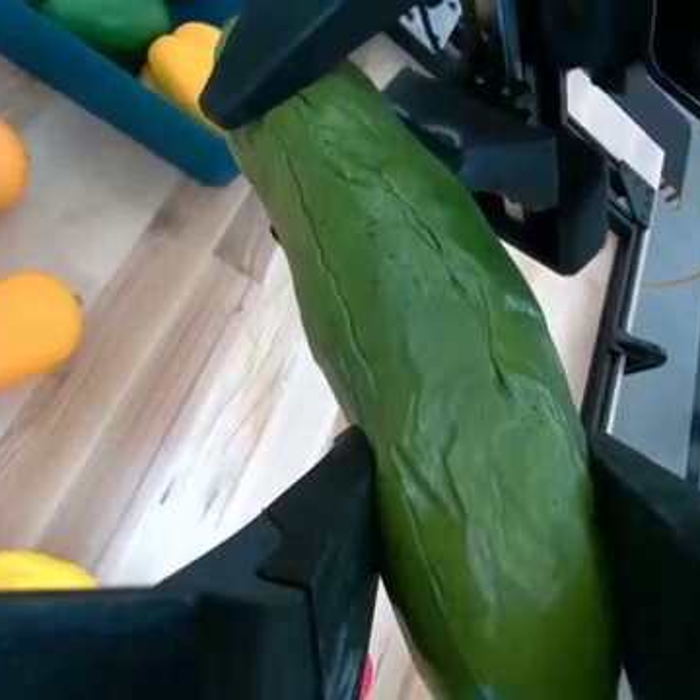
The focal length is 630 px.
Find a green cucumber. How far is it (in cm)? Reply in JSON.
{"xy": [436, 356], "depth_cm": 10.0}
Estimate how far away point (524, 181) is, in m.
0.177
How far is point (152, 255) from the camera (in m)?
0.417
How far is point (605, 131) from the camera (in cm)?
74.0
